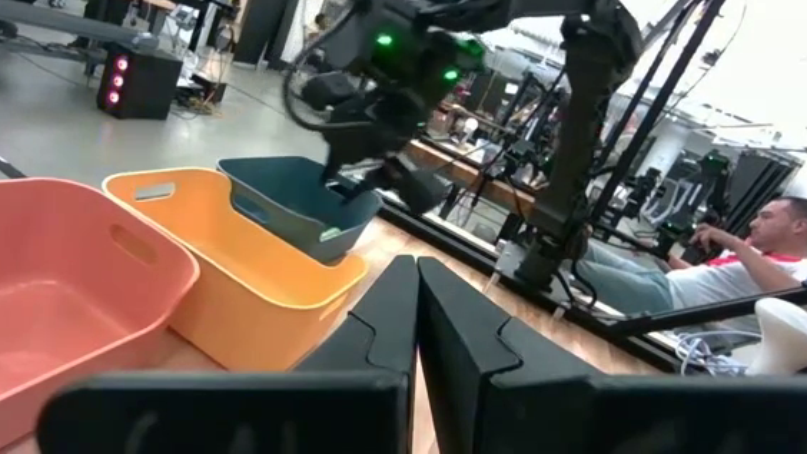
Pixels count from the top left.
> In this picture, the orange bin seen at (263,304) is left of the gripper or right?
left
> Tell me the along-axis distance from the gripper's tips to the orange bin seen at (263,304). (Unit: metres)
0.162
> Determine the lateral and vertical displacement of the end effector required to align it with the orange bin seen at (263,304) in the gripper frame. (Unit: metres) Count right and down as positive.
-0.086, 0.110
